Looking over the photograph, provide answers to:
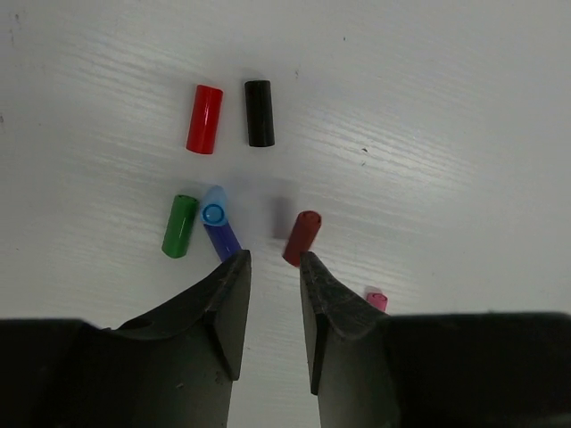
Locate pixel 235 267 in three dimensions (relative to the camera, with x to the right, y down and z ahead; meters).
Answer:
(-0.018, 0.017, 0.120)

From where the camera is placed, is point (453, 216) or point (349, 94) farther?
point (453, 216)

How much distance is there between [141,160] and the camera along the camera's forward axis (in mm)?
165

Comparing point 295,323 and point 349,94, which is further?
point 295,323

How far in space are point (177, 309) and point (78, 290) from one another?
12.4 centimetres

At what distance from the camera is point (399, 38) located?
172 mm

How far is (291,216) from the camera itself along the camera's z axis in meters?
0.189

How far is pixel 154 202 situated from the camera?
172mm

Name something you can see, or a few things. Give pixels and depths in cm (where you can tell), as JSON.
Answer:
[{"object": "brown cap", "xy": [302, 238], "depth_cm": 18.7}, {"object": "blue cap", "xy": [219, 229], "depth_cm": 17.8}, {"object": "green cap", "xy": [180, 226], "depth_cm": 17.1}, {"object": "red cap", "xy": [204, 119], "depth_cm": 15.9}, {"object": "black cap", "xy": [258, 111], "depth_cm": 16.3}, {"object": "pink cap", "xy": [376, 300]}]

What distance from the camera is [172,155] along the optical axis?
16.7cm

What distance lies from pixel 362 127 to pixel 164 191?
10.6 cm

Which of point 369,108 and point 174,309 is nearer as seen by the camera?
point 174,309

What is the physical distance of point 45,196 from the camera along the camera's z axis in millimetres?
161

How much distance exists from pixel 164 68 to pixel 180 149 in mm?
36

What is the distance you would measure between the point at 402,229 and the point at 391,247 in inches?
0.49

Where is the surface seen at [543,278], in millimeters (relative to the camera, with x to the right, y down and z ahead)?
(179, 42, 242)

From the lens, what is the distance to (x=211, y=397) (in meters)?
0.076

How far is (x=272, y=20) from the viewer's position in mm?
158
